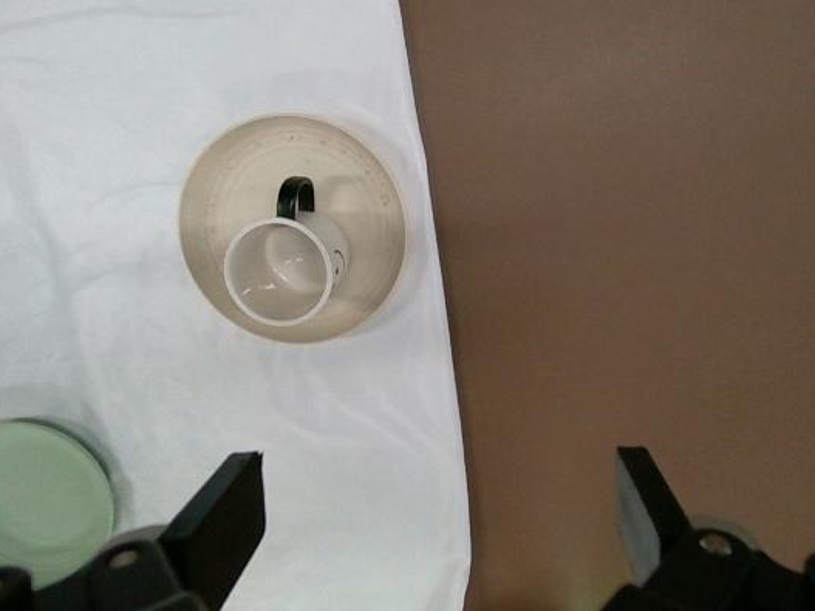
The axial distance from the jaws to the dark handle is 37.5 cm.
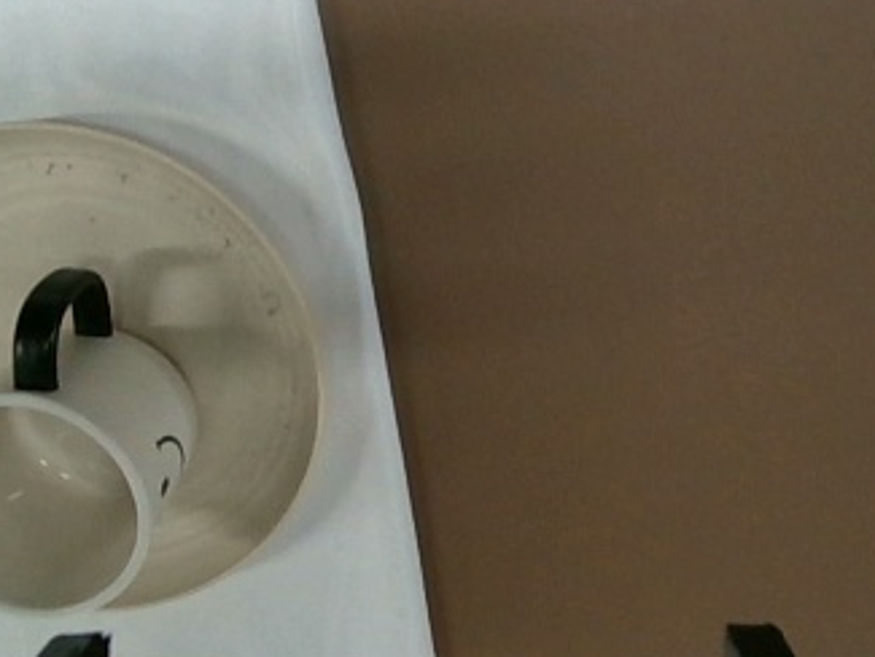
The axial distance from the jaws to the mug is 31.2 cm.
